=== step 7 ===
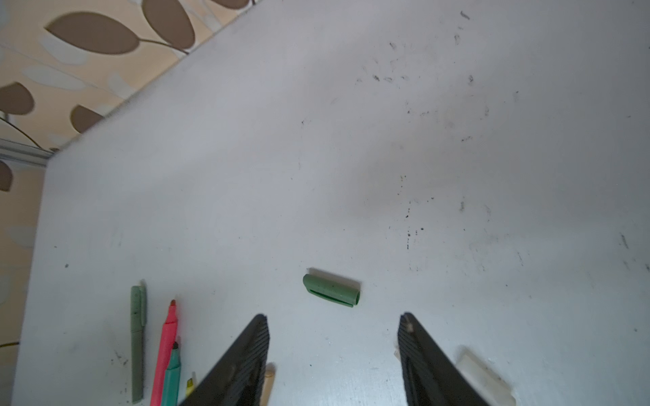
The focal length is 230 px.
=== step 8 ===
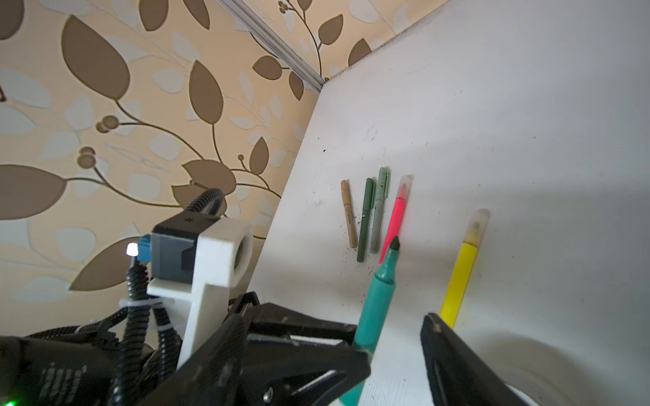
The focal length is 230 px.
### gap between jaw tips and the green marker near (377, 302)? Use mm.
roughly 56 millimetres

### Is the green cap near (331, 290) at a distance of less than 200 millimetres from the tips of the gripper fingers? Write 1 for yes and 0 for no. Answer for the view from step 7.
1

